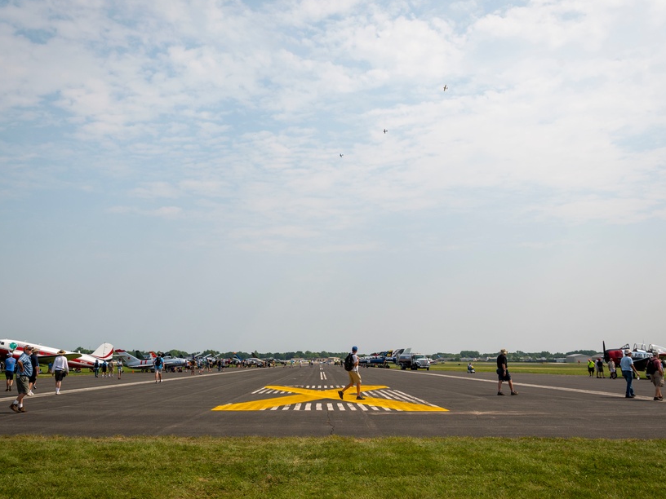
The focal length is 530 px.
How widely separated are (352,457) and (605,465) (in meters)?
4.39

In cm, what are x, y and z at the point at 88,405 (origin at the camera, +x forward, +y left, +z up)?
(2200, 1007, -647)

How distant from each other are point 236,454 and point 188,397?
1783 cm

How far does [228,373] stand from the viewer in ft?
257

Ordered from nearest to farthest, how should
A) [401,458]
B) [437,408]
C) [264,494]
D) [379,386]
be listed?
[264,494] → [401,458] → [437,408] → [379,386]

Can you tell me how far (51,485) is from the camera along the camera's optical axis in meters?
8.28

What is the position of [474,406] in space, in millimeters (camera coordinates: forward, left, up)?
(20643, -5475, -6102)

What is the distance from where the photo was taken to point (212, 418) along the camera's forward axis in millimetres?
16723

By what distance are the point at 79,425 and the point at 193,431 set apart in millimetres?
3867

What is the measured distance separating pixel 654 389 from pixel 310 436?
29210 mm

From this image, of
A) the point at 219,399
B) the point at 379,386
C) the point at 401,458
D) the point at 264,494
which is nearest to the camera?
the point at 264,494

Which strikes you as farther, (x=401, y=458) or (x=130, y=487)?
(x=401, y=458)

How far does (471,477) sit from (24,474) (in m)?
7.29

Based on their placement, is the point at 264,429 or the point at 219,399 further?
the point at 219,399

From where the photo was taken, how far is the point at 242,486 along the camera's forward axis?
8305 mm

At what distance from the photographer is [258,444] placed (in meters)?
11.0

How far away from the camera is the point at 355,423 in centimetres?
1508

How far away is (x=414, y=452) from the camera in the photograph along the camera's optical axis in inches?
402

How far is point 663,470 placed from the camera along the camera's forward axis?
8.99m

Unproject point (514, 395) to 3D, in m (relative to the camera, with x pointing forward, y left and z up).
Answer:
(26.86, -9.14, -7.36)

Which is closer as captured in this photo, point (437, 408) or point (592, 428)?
point (592, 428)

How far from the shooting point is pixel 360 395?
23.8 m

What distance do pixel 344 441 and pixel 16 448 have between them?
6499mm
